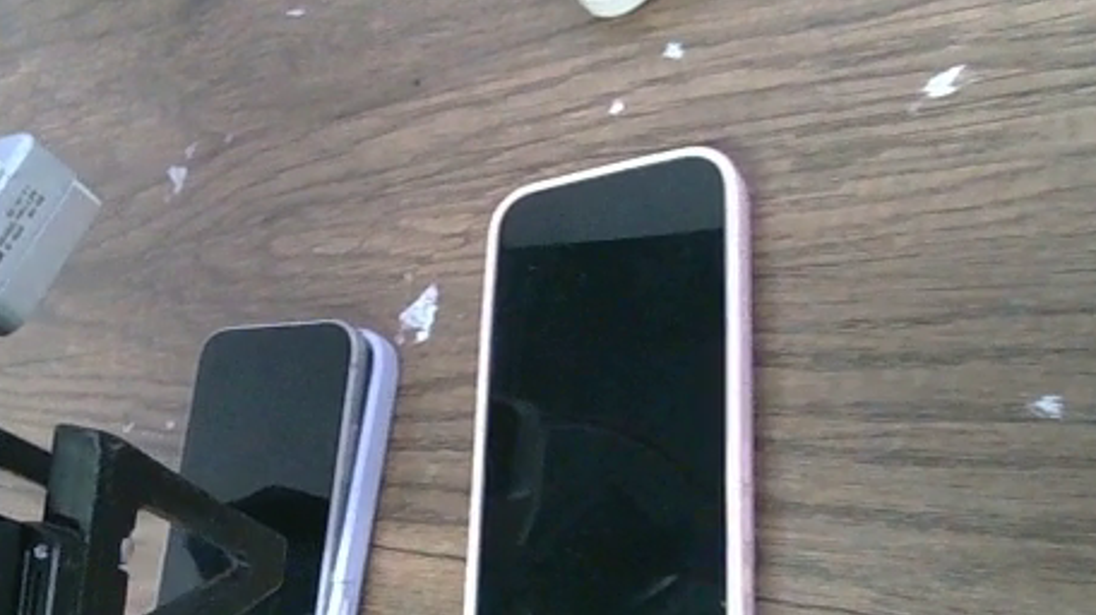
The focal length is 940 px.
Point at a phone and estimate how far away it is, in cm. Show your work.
Location: (609, 524)
Edges: (474, 439), (751, 439)
Span in the image = 751 - 474 = 277 px
Actual span: about 7.7 cm
Depth = focal length * actual span / span in the image = 940 * 7.7 / 277 = 26.1 cm
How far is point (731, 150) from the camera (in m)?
0.260
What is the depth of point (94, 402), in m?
0.404
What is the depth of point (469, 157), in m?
0.316
